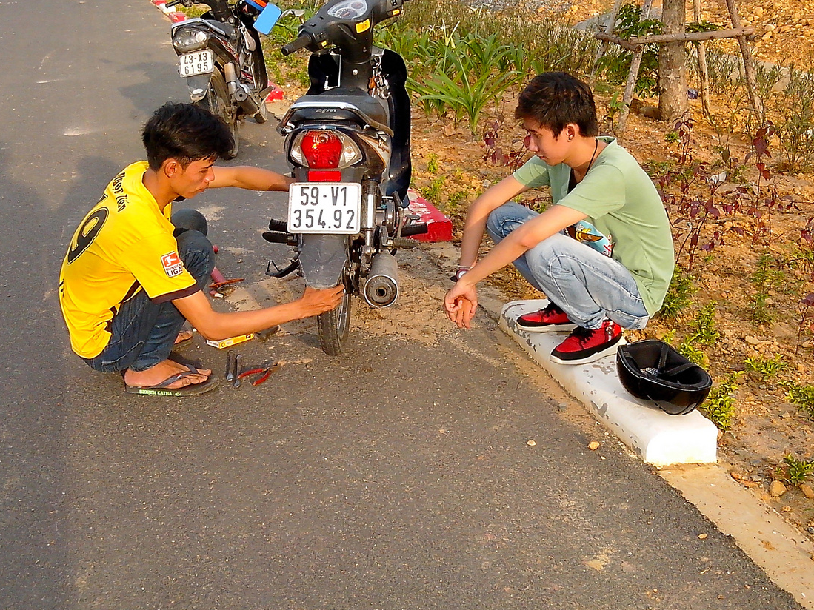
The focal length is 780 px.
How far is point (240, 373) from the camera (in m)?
3.322
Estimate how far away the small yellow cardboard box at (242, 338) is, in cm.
362.0
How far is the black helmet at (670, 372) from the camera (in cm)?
290.4
